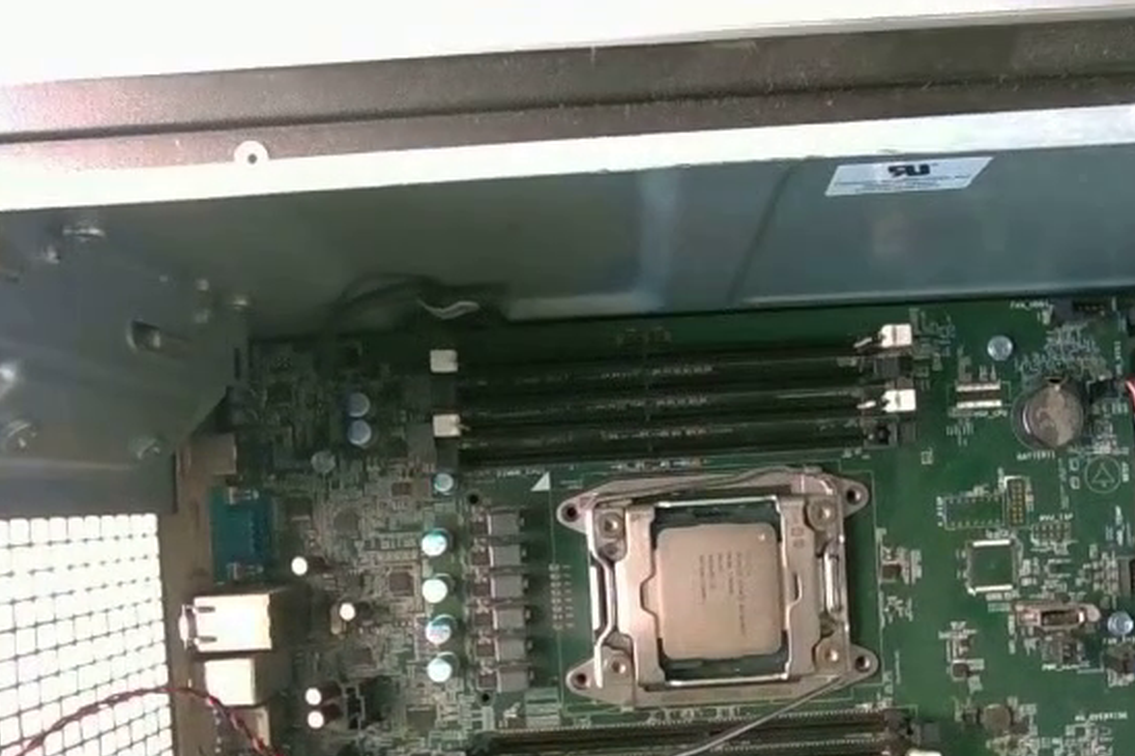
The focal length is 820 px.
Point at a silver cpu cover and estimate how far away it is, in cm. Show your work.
Position in the image: (715, 570)
Edges: (592, 595), (846, 579)
Apparent size = sqrt((846 - 592)^2 + (595 - 579)^2) = 255 px
Real size ≈ 8.3 cm
Depth = focal length * real size / apparent size = 820 * 8.3 / 255 = 26.7 cm
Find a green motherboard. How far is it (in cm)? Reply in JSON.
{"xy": [467, 483], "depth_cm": 27.2}
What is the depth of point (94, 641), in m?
0.206
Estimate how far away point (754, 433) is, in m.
0.271
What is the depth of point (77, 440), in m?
0.181
